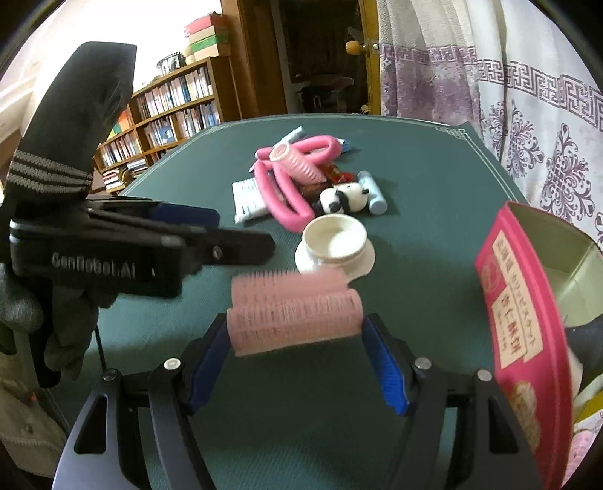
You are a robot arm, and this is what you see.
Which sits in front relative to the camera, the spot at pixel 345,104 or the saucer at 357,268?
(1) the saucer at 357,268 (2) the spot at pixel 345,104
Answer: 1
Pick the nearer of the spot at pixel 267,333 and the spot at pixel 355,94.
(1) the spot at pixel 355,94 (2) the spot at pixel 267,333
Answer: 2
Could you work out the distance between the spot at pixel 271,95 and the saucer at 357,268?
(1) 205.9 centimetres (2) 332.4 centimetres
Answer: 1
